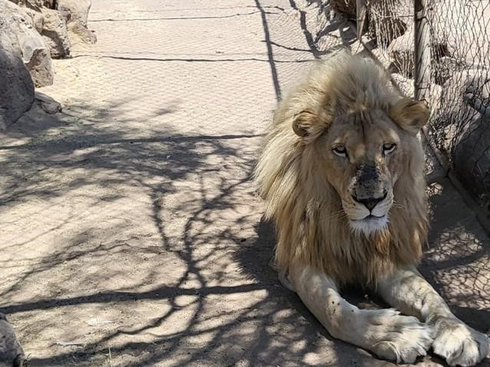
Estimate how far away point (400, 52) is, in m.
6.730
